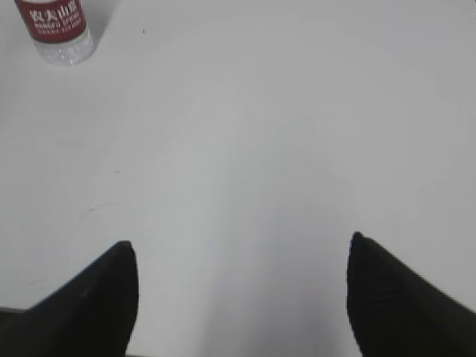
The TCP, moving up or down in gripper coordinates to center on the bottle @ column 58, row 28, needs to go 4.4 centimetres up.
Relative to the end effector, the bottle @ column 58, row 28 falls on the left.
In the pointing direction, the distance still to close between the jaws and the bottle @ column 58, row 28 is 36.4 centimetres.
